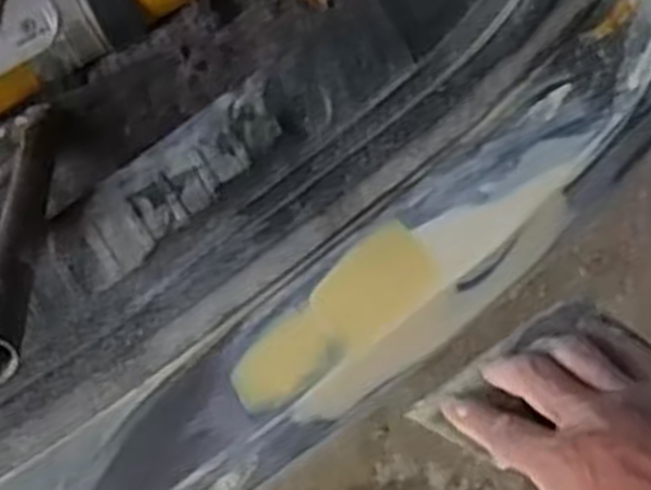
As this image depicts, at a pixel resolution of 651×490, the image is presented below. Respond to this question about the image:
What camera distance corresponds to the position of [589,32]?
0.700 meters

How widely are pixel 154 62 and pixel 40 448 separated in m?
0.275

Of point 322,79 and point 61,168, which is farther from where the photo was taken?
point 61,168

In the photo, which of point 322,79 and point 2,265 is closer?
point 2,265

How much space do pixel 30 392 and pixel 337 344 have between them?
18.8cm

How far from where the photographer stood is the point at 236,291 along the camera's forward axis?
2.183ft

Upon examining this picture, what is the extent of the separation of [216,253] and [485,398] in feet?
0.592

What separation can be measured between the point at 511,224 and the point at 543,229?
23mm

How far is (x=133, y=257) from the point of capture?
63.4 centimetres

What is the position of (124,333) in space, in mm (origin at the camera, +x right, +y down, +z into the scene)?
(-116, 51, 627)

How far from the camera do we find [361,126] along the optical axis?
0.653 meters

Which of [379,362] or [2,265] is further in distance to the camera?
[379,362]

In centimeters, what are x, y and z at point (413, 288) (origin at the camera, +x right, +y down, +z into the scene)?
(5.7, 2.8, 72.0)

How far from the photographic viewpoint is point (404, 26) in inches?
25.87

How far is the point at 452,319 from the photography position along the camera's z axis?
0.696 meters

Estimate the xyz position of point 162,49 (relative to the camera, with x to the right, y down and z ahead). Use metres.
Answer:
(-0.116, -0.139, 0.758)

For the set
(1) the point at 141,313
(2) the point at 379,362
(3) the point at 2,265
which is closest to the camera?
(3) the point at 2,265

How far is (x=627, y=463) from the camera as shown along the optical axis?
577 millimetres

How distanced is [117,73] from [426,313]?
27.8 cm

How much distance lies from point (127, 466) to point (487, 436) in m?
0.215

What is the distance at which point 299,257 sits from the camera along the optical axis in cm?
66.9

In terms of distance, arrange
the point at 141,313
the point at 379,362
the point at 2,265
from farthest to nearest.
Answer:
the point at 379,362 → the point at 141,313 → the point at 2,265

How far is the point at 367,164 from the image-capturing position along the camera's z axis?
0.649m
